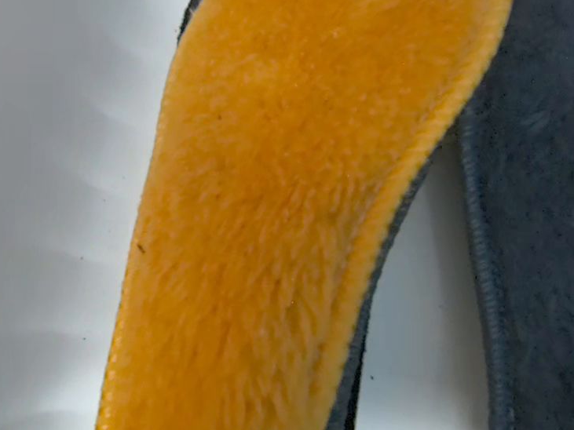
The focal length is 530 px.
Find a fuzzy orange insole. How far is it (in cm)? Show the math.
Pixel: (340, 41)
Edges: (138, 212), (359, 310)
Apparent span = √((359 - 138)² + (310 - 212)²) = 242 px
Actual span ≈ 5.0 cm
Depth = focal length · actual span / apparent span = 530 · 5.0 / 242 = 11.0 cm
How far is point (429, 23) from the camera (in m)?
0.11
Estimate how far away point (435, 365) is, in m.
0.15
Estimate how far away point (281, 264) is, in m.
0.10
